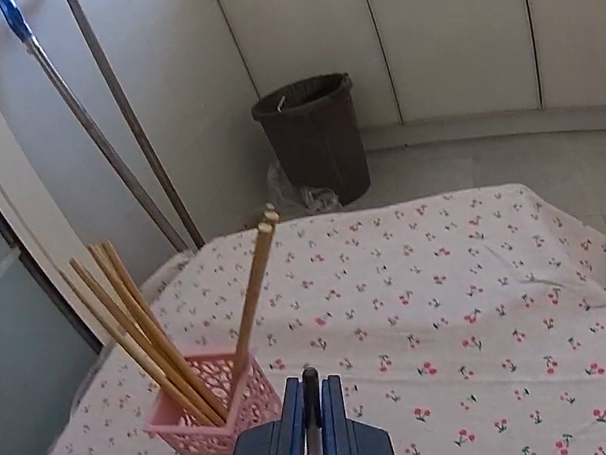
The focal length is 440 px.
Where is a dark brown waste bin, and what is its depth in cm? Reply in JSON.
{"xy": [314, 134], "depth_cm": 97.9}
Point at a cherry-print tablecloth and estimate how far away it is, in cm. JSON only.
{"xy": [464, 342], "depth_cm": 37.7}
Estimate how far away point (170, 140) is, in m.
0.892
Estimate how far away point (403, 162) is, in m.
1.196
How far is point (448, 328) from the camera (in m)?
0.392
